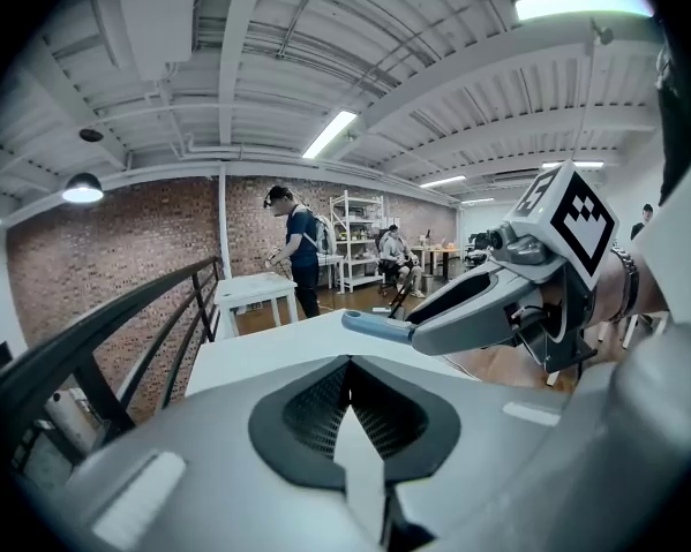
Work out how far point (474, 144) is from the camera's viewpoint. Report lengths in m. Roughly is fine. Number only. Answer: 2.2
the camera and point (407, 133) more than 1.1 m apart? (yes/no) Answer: Yes.
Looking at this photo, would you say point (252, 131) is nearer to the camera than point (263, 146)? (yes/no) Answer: Yes.
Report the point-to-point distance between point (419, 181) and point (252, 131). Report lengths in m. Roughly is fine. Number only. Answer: 4.7
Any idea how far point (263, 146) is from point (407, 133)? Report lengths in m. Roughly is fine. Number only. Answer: 2.7
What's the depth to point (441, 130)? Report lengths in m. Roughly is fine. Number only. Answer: 2.3
